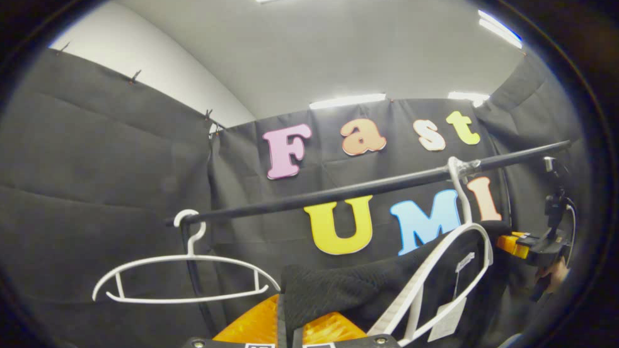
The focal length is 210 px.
Range to pixel (168, 275)? Answer: 567 millimeters
How far off is pixel (366, 141) from pixel (378, 190)? Answer: 944 millimeters
Camera distance of pixel (306, 75)? Answer: 2269 millimeters
